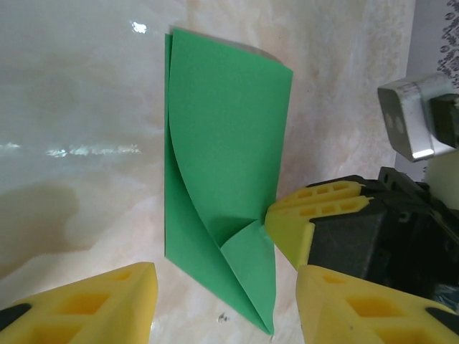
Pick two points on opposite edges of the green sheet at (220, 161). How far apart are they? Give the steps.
Actual size ≈ 13.3 cm
Opposite edges: (212, 291), (229, 47)
Apparent size = √((229 - 212)² + (291 - 47)²) = 245 px
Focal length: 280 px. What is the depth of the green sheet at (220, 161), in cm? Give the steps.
Depth = focal length × actual size / apparent size = 280 × 13.3 / 245 = 15.2 cm
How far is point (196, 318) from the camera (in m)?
0.153
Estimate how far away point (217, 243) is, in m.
0.157
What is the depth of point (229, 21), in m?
0.143
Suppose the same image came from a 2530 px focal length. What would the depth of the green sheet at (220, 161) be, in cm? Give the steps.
Depth = focal length × actual size / apparent size = 2530 × 13.3 / 245 = 137.3 cm
